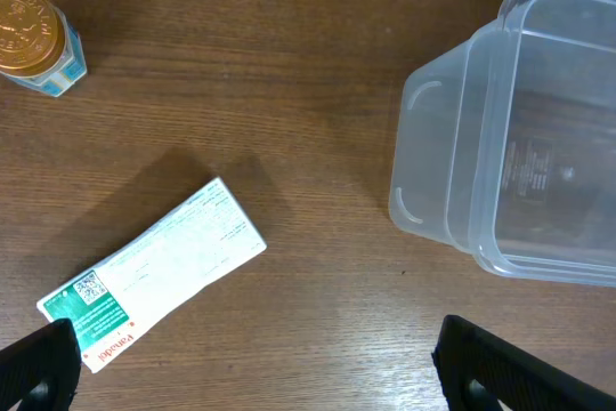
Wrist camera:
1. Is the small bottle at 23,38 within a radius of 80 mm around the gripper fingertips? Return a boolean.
false
